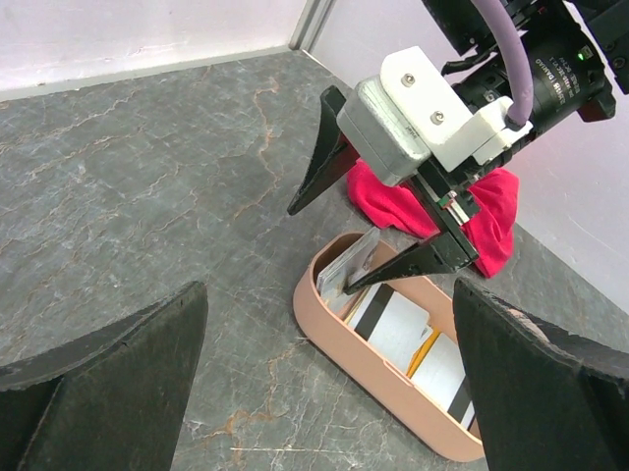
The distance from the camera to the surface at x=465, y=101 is 0.229 m.
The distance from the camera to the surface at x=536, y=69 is 0.223 m.
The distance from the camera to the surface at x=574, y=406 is 0.071 m.
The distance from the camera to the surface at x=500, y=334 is 0.104 m.
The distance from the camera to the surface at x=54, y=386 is 0.069 m.
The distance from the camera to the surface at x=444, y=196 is 0.213 m.
